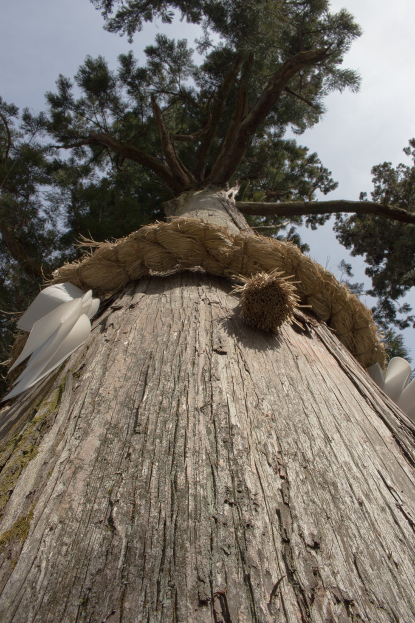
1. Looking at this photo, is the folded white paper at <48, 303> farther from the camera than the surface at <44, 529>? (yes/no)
Yes.
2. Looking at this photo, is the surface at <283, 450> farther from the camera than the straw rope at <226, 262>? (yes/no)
No.
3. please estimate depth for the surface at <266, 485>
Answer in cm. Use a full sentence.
The distance from the camera to the surface at <266, 485> is 93.2 centimetres.
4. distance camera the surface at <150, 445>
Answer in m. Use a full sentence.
The surface at <150, 445> is at a depth of 0.979 metres.
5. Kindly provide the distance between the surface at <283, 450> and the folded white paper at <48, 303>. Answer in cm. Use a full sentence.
The distance separating the surface at <283, 450> and the folded white paper at <48, 303> is roughly 107.7 centimetres.
